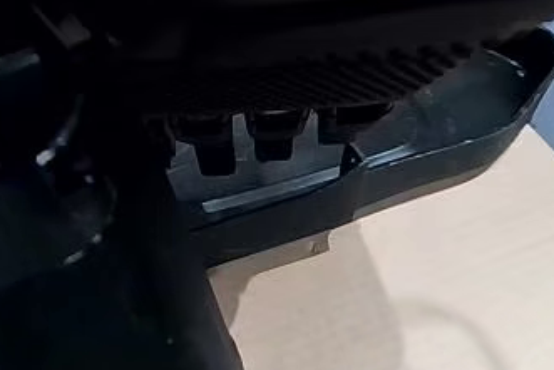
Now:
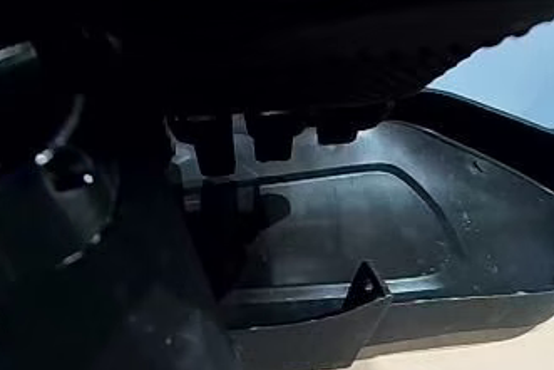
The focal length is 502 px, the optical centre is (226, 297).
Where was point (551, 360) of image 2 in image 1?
[504, 189]
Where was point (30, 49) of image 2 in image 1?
on the gripper
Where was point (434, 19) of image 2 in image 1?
on the gripper
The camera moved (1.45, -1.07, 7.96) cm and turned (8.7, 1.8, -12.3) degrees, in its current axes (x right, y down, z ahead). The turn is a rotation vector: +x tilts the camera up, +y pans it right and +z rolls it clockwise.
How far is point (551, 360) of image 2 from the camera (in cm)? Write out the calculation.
Match in image 1: (504, 189)
Lens distortion: small
Corrected for the turn = (504, 189) rotated by (-8.7, -1.8, 12.3) degrees = (489, 325)
Disparity in x = 489 - 551 = -62 px
Pixels from centre = 489 - 226 = 263 px
Depth = (focal length * move right - pixels from centre * move ahead) / disparity = (502 * 1.45 - 263 * 7.96) / (-62) = (727.9 - 2093.48) / (-62) = -1365.58 / (-62) = 22.0 cm
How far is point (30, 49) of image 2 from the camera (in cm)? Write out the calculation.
Match in image 1: it moves with the camera, so can't triangulate
Estimated depth: about 5.1 cm
